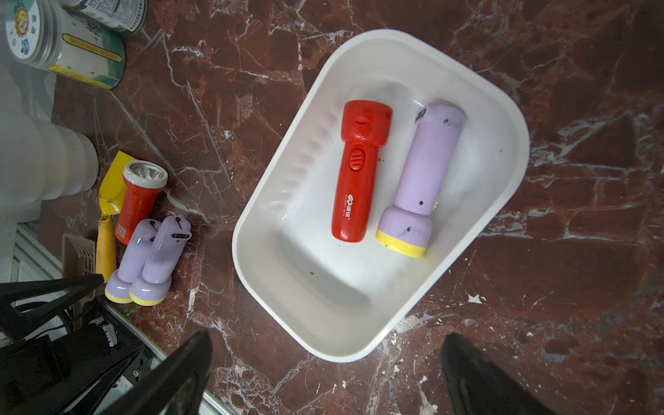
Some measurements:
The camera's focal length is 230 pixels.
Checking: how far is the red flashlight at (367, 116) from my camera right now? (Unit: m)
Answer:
Somewhere near 0.200 m.
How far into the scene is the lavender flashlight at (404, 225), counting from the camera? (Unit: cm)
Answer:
It's roughly 19.9 cm from the lens.
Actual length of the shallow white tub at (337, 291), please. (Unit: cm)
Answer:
I'd say 24.8 cm.
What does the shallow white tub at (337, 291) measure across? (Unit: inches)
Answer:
About 6.4 in, judging by the image.
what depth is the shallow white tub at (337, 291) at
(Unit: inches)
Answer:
10.6 in or so.
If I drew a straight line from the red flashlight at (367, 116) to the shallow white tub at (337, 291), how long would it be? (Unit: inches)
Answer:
About 7.1 in apart.
